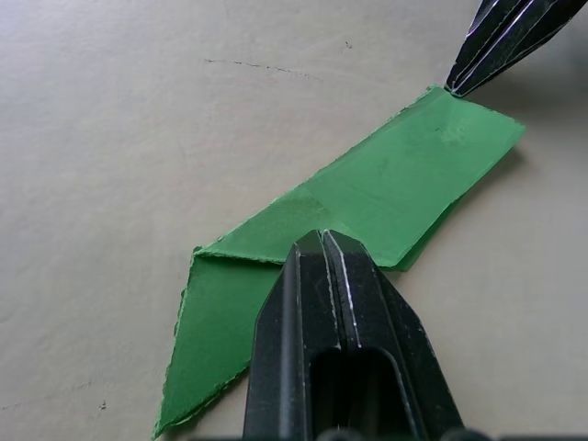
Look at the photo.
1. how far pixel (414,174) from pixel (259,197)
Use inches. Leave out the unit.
2.1
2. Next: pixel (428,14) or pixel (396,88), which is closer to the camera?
pixel (396,88)
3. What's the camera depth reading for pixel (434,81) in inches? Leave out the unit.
5.9
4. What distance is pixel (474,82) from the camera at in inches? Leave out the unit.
5.4
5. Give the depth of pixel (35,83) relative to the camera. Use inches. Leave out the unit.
5.1
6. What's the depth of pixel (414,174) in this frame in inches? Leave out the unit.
4.9
